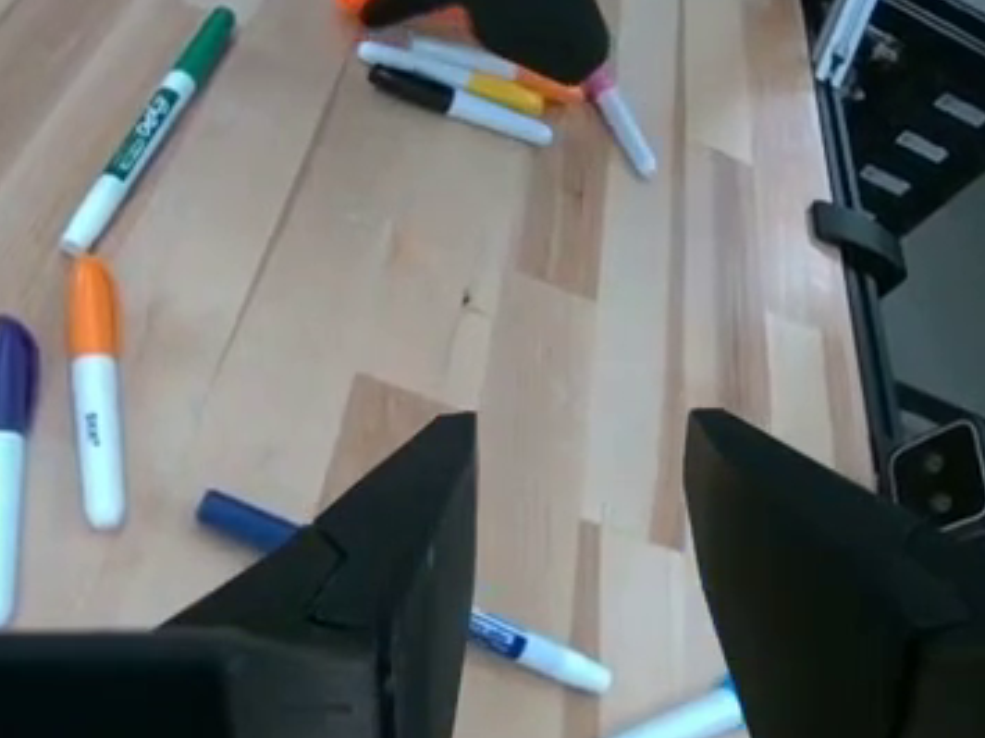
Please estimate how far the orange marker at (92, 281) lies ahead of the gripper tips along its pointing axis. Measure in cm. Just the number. 16.7
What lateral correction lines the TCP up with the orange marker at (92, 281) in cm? 14.0 left
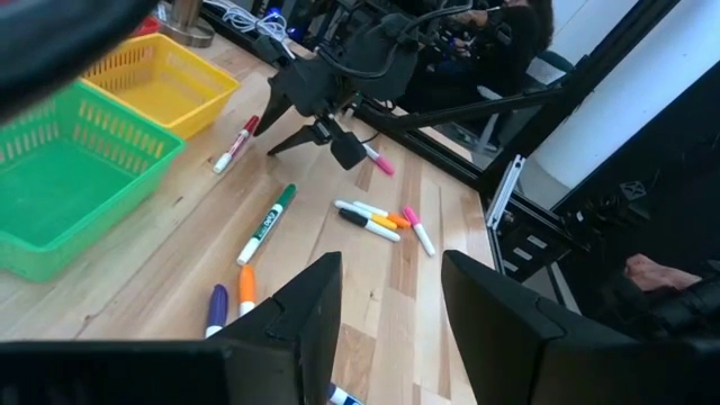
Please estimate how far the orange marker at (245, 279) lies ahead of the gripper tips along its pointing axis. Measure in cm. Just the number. 17.5
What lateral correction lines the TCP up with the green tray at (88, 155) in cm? 25.7 left
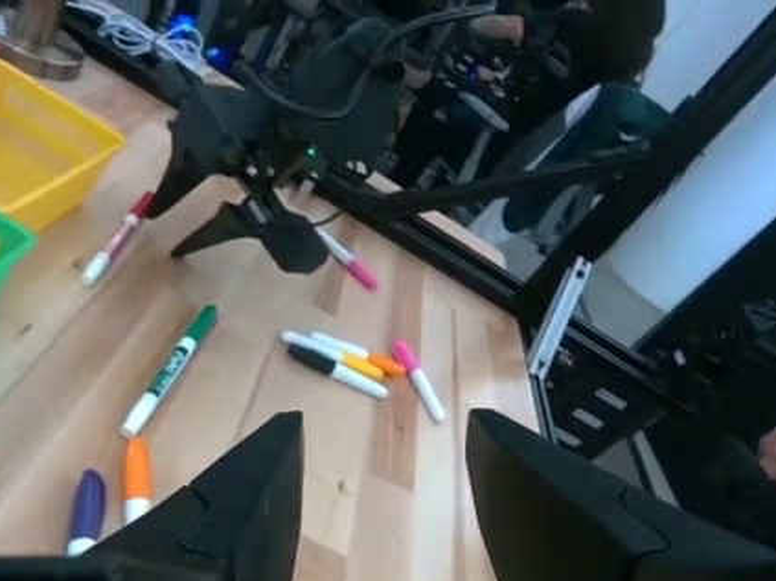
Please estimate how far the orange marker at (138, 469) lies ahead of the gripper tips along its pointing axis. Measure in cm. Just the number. 16.9
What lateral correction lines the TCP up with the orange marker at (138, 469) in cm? 11.3 left
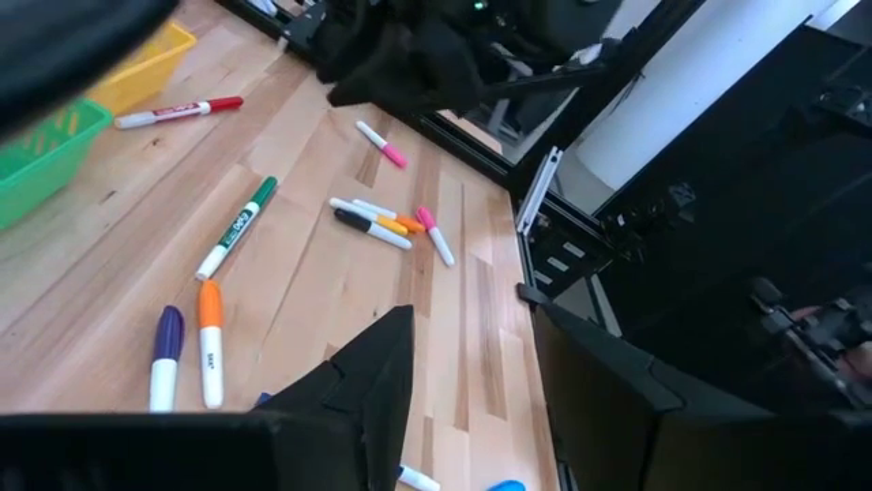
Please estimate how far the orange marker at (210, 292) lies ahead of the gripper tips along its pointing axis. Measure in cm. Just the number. 17.0
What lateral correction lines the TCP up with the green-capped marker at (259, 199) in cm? 16.6 left
